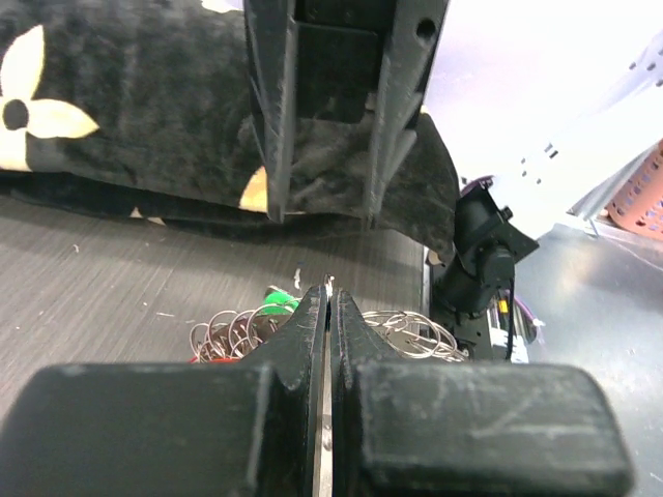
Q1. hey which is further back, point x=300, y=174 or point x=91, y=468
A1. point x=300, y=174

Q2. Which would the camera see as farther away: point x=136, y=280 or point x=438, y=94?
A2. point x=438, y=94

Q3. Looking at this photo, what's the depth of point x=108, y=70 (meters)? Just the number.
A3. 0.383

Q4. Please identify which of point x=196, y=145 and point x=290, y=347 is nearest the camera.
A4. point x=290, y=347

Q5. I'm wondering how far point x=91, y=468 is from point x=196, y=145. Answer in meters. Just the number.
A5. 0.402

Q6. Estimate, in the real 3D scene, the distance from point x=136, y=280 to point x=438, y=94. Answer in meters. Just the number.
A6. 0.524

Q7. Please give distance of point x=108, y=70 from point x=290, y=347. Answer in meters. Just the number.
A7. 0.406

